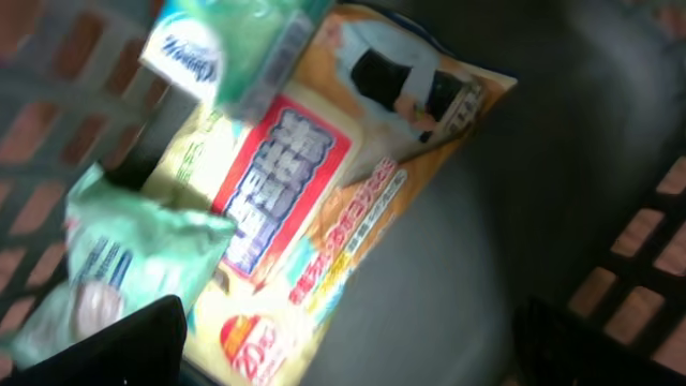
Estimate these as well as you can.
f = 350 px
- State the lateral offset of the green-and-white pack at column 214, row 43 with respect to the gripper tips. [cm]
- Probably 4.5 cm to the left.
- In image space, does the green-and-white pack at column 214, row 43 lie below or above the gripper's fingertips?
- In the camera image, the green-and-white pack at column 214, row 43 is above the gripper's fingertips.
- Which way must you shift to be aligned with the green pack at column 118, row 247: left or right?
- I'd say left.
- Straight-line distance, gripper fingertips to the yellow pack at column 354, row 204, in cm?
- I estimate 6.7 cm.
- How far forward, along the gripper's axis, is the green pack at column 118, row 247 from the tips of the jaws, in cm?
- Around 5.3 cm to go.
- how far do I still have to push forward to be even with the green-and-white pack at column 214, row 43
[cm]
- Looks like 6.1 cm.
